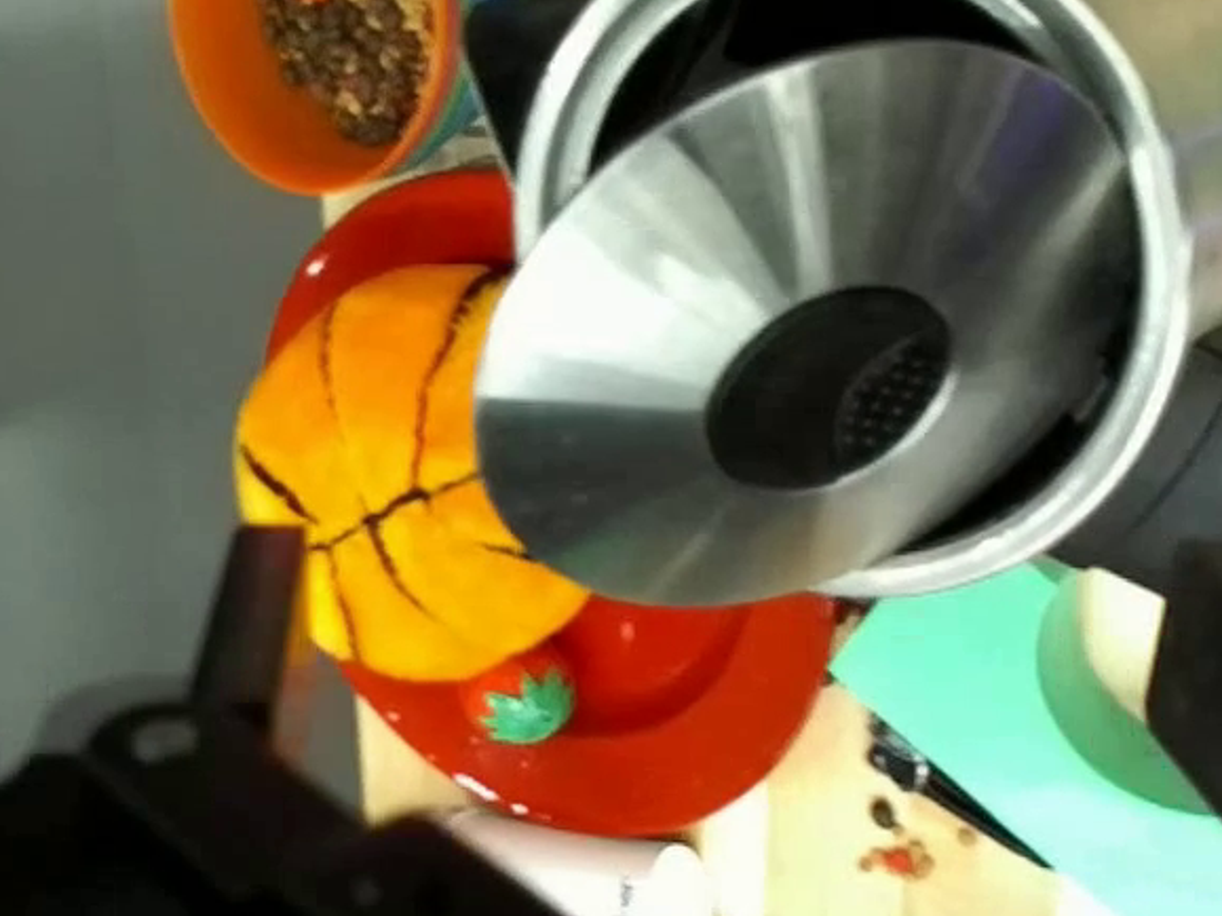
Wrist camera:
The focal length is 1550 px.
Estimate the lid's real width, not how big it looks in the image. Tell me briefly.
The lid is roughly 10.1 centimeters across.

How far does the camera sit from the lid? Tell me briefly.
Measured from the camera, the lid is 21.1 centimeters away.

